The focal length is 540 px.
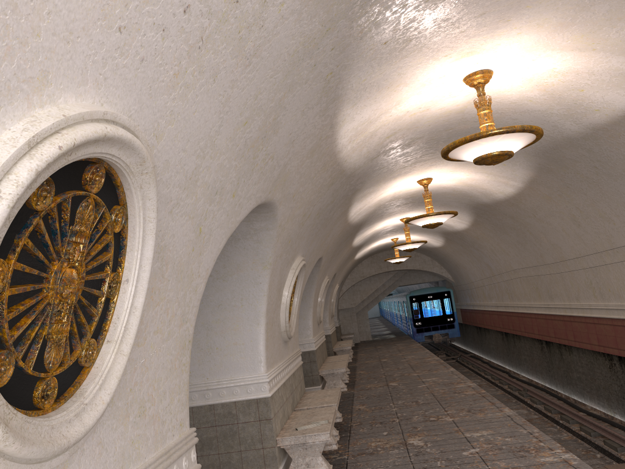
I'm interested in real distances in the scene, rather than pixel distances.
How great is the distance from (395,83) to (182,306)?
3.00 m

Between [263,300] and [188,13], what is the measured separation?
14.1ft

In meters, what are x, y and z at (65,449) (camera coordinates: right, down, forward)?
(-0.83, 0.72, 1.82)

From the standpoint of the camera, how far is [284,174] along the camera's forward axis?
15.4ft

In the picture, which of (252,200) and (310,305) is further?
(310,305)

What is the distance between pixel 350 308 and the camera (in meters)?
26.1

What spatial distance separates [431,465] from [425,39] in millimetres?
4424

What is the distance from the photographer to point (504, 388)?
49.9ft

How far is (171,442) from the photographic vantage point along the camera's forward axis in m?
3.06

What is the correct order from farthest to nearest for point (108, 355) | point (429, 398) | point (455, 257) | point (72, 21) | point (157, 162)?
point (455, 257) > point (429, 398) > point (157, 162) > point (108, 355) > point (72, 21)

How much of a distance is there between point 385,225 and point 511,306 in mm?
4582

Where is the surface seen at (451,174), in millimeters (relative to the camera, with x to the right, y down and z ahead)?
(2592, -1122, 10105)

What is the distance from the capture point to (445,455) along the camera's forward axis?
623cm

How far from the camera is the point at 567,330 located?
39.5 feet

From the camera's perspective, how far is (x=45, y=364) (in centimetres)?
182

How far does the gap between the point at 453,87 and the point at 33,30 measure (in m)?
5.02

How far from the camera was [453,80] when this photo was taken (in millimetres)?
5627

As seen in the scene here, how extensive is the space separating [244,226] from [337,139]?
127 cm

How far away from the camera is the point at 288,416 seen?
280 inches

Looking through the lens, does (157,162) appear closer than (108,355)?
No

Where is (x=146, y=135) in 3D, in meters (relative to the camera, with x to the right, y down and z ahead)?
(-0.68, -0.41, 2.23)

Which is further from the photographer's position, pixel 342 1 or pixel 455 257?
pixel 455 257

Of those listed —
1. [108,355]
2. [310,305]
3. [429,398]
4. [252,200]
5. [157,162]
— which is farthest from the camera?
[310,305]
